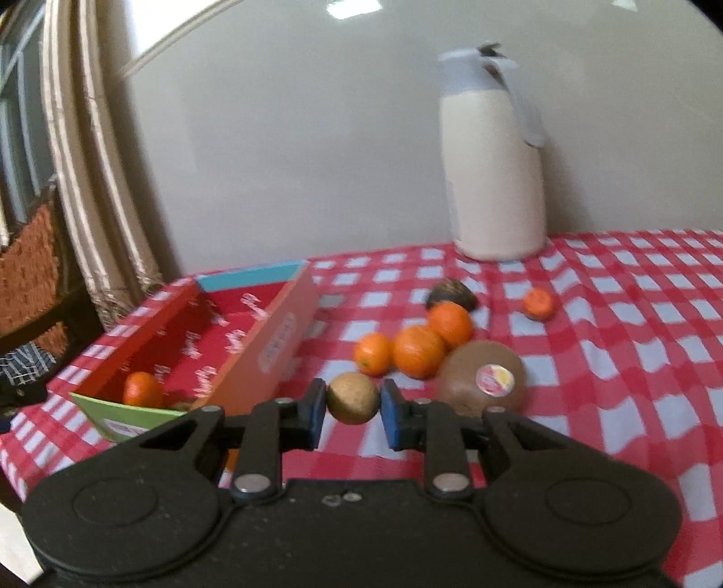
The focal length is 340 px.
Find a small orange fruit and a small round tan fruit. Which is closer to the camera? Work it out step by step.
Small orange fruit: pixel (418, 352), depth ≈ 22.4 cm
Small round tan fruit: pixel (352, 395), depth ≈ 12.5 cm
Compare the depths: 12.5 < 22.4
Closer: small round tan fruit
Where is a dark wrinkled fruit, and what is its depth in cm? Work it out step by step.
Location: (453, 291)
Edges: (428, 293), (475, 295)
Size in pixels = √((475 − 428)² + (295 − 293)²) = 47 px
Actual size ≈ 4.3 cm
Depth = focal length × actual size / size in pixels = 340 × 4.3 / 47 = 31.1 cm
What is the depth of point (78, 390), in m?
0.211
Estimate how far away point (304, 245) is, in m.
0.589
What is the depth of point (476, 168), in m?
0.330
